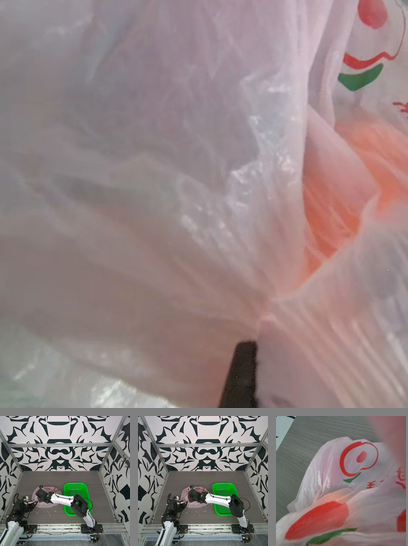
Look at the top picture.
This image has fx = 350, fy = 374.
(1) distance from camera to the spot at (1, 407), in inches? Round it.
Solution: 6 in
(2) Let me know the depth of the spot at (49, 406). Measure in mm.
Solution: 155 mm
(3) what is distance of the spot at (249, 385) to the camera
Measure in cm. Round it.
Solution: 8 cm
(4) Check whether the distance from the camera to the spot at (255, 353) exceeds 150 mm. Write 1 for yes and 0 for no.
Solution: 0
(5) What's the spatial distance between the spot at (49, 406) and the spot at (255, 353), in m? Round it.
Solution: 0.11 m
